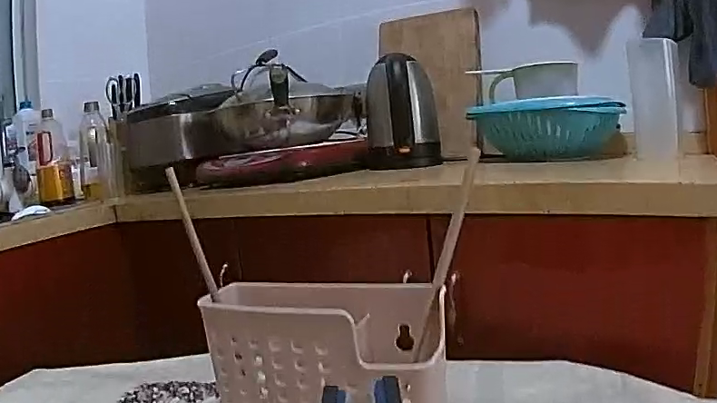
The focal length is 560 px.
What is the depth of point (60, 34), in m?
1.49
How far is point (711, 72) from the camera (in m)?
0.85
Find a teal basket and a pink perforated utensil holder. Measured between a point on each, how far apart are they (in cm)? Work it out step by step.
Teal basket: at (525, 128), depth ≈ 92.7 cm
Pink perforated utensil holder: at (279, 341), depth ≈ 39.8 cm
Difference across the image ≈ 45.8 cm
Depth difference = 92.7 − 39.8 = 52.9 cm
Distance = √(difference across the image² + depth difference²) = √(45.8² + 52.9²) = 70.0 cm
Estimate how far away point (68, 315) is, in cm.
102.2
